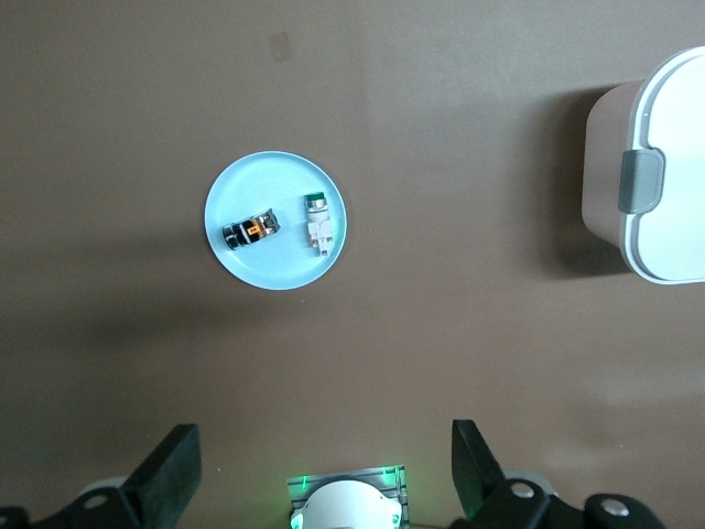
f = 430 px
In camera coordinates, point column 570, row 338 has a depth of 647 mm.
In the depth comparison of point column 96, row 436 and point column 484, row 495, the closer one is point column 484, row 495.
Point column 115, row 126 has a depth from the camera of 532 mm.
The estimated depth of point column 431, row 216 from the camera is 584 mm.
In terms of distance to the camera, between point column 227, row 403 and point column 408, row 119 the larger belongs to point column 227, row 403.
